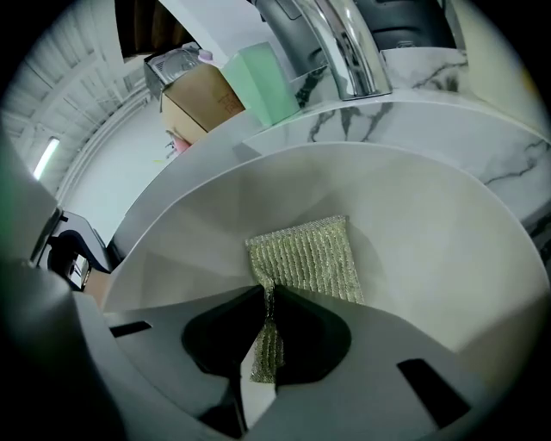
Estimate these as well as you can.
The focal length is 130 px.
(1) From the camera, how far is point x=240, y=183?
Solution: ~4.2 in.
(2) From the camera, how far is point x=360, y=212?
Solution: ~3.6 in.
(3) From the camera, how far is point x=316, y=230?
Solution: ~4.7 in.
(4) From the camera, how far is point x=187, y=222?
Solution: ~4.1 in.
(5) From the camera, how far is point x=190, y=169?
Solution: ~6.9 in.
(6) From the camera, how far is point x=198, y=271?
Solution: ~4.3 in.
